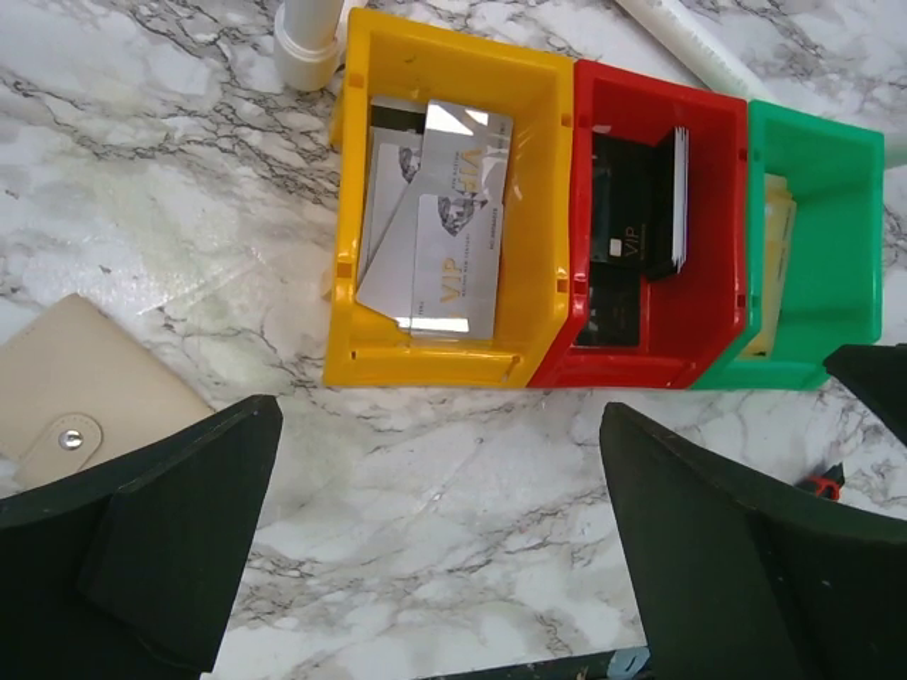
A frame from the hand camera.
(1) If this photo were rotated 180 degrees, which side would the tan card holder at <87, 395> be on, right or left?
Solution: Right
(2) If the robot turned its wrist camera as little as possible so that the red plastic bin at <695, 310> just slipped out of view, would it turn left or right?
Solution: Left
